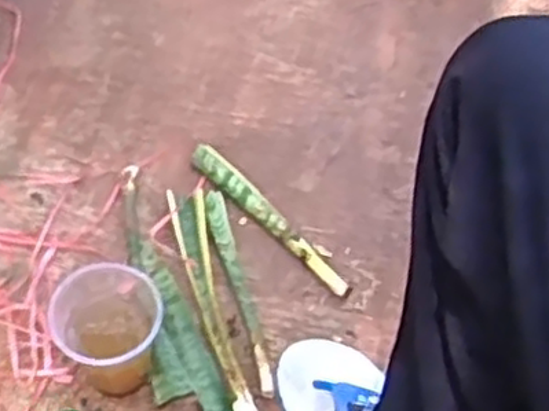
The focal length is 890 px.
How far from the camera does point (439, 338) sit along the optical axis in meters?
0.61

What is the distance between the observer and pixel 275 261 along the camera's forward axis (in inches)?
35.09

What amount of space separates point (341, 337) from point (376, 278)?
0.07 meters

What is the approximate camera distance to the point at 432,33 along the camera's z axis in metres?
1.10

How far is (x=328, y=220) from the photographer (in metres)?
0.93

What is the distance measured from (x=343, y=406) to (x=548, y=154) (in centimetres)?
36.4

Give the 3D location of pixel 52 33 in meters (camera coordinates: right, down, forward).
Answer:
(-0.264, -0.205, 1.066)

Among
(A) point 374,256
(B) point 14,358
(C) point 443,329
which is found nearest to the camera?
(C) point 443,329

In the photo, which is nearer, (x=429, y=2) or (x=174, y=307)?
(x=174, y=307)

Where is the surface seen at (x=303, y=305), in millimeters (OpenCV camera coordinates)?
(28, 98, 868)

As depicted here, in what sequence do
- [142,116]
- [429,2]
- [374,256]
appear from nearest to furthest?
1. [374,256]
2. [142,116]
3. [429,2]

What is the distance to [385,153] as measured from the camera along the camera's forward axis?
0.98 m

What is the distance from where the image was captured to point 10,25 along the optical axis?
1062mm

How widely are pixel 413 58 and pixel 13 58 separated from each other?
471 mm

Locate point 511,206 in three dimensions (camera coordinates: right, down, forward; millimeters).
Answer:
(129, 1, 487)

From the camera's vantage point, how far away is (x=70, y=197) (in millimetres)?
924

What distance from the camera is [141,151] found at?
96.1 cm

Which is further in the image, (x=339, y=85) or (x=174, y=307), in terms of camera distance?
(x=339, y=85)

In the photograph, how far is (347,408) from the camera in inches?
30.14

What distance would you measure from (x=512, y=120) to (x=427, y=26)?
65.6 centimetres

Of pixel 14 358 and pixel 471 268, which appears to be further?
pixel 14 358

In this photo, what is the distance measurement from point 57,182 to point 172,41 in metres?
0.24

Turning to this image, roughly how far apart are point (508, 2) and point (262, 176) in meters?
0.41
